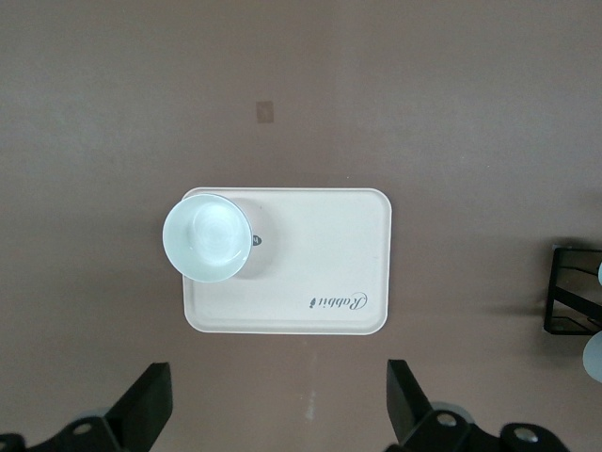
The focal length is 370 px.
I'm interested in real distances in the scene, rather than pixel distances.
[INFO] line length the spot at pixel (342,321) to the spot at pixel (186,205): 11.2 inches
[INFO] measured depth of the spot at pixel (179,260): 19.6 inches
[INFO] the spot at pixel (386,160) depth: 20.6 inches
